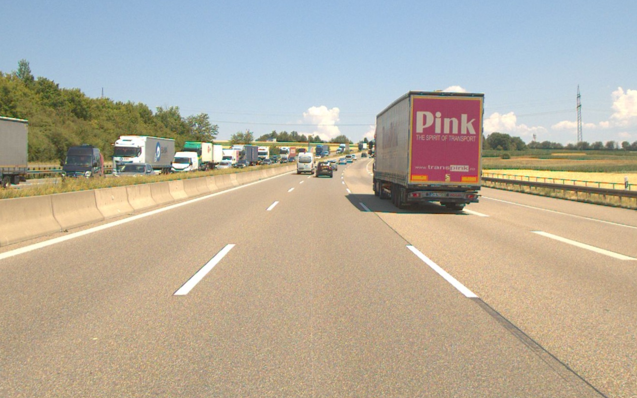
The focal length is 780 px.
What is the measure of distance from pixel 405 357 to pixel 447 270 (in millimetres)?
5640

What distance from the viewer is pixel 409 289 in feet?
33.0

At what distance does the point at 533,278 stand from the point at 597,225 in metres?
11.9

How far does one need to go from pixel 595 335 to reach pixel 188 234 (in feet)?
38.0

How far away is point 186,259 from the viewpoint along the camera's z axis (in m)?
13.0

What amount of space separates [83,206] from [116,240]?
460 centimetres

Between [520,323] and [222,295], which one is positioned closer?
[520,323]

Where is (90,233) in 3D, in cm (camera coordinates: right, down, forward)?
(-511, 73, 1753)

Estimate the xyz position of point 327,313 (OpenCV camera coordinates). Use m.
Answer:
(0.10, 1.16, 8.39)

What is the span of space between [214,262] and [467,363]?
7.06 m

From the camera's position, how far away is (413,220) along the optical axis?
23234mm

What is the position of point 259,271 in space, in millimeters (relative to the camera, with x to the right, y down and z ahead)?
(-871, 1017, 11602)

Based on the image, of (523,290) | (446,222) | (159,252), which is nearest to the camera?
(523,290)

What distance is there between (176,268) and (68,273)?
5.11 ft

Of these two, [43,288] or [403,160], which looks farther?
[403,160]

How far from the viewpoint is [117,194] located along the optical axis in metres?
23.5

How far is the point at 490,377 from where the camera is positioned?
580cm

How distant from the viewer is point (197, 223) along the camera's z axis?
68.9 feet

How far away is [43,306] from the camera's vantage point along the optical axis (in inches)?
339

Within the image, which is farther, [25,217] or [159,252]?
[25,217]

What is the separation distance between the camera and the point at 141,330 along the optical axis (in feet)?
24.3

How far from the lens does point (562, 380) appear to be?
575cm

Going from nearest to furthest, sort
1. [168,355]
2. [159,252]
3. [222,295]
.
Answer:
[168,355] < [222,295] < [159,252]
